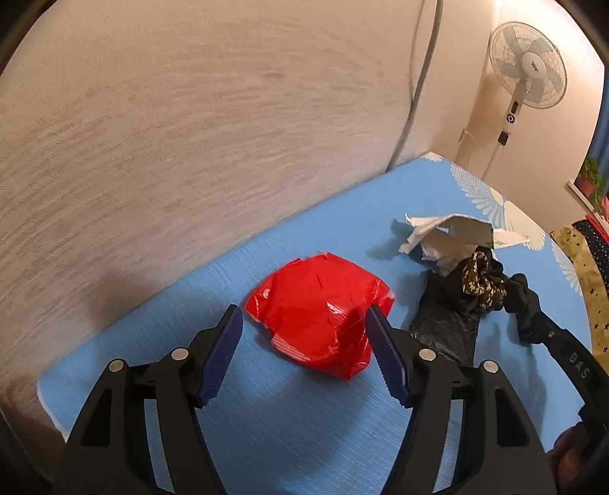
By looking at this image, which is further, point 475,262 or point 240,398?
point 475,262

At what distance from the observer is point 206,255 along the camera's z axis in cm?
14.3

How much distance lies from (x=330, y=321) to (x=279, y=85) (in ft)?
0.42

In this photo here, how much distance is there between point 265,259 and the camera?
160mm

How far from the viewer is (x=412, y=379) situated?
64 mm

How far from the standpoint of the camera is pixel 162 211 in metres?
0.10

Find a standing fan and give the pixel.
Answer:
[527, 76]

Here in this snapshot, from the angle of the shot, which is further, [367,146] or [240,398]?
[367,146]

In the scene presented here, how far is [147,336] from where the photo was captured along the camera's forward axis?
107 millimetres

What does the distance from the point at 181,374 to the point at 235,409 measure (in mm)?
54

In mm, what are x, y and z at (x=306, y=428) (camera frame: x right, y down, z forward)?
(1, 94, 97)

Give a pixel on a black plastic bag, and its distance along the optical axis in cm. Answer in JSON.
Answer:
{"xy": [445, 323], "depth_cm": 15.0}

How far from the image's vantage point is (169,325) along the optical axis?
0.12m

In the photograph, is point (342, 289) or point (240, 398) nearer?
point (240, 398)

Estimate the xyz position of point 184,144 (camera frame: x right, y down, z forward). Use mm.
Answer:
(-54, -47, 87)

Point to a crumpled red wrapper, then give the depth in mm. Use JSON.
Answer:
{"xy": [320, 308], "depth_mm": 120}

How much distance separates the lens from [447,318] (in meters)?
0.15

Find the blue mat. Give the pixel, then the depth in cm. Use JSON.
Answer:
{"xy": [289, 430], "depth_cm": 9.4}

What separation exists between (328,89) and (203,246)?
0.427 feet

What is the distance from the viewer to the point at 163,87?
0.06m

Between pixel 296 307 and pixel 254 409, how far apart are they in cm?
6.1
